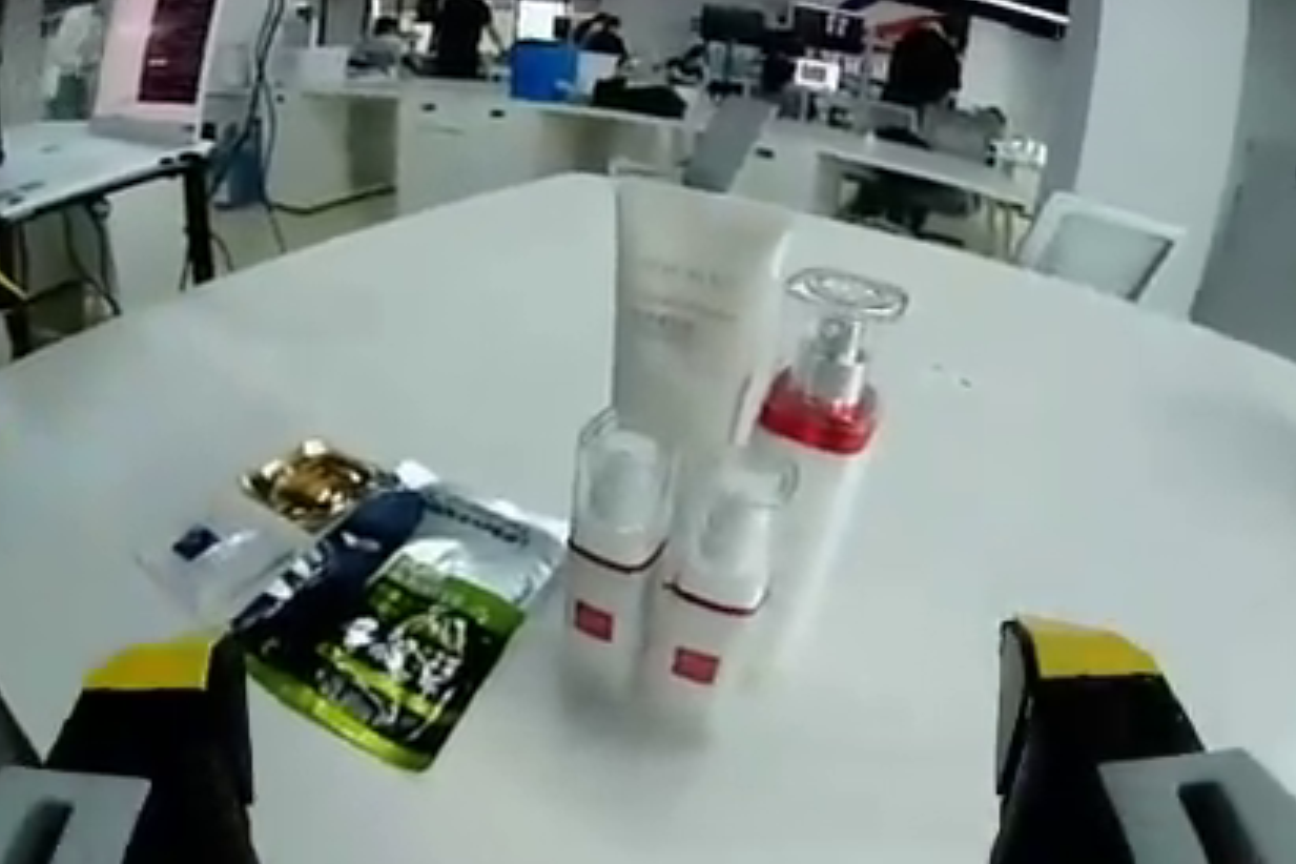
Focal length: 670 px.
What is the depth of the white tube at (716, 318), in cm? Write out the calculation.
Real size ≈ 5.5 cm
Endpoints: (615, 315), (775, 320)
Size in pixels = √((775 - 615)² + (320 - 315)²) = 160 px
Depth = focal length · real size / size in pixels = 670 · 5.5 / 160 = 23.0 cm
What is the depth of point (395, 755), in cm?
20.0
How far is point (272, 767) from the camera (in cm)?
18.4
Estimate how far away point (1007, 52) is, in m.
4.717
